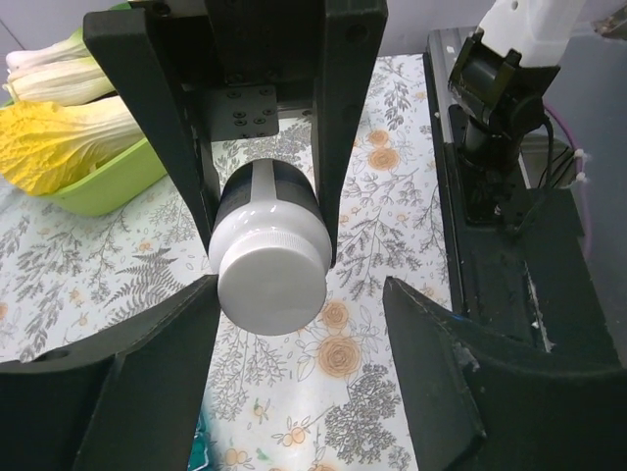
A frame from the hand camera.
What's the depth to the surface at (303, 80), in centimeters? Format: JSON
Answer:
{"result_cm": 17.7}
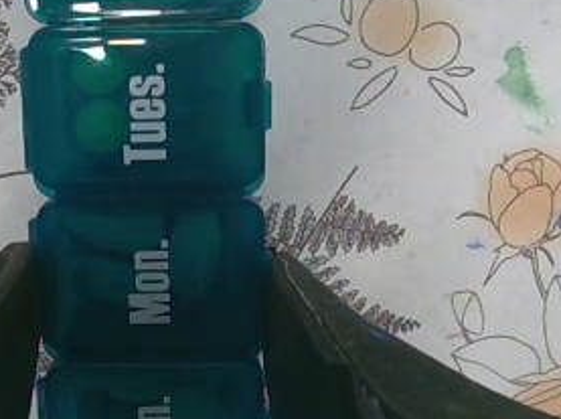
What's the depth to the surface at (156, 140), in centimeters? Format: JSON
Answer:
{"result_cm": 12.8}
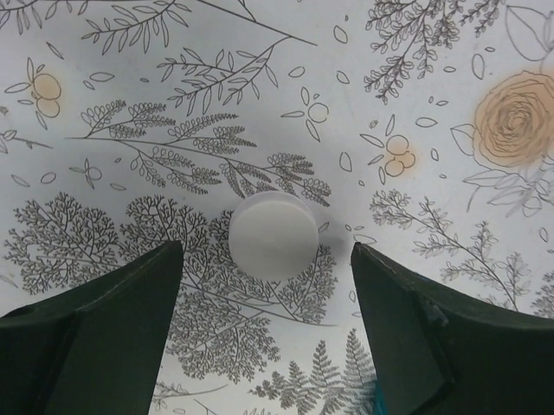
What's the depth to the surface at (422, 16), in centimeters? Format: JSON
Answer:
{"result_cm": 12.6}
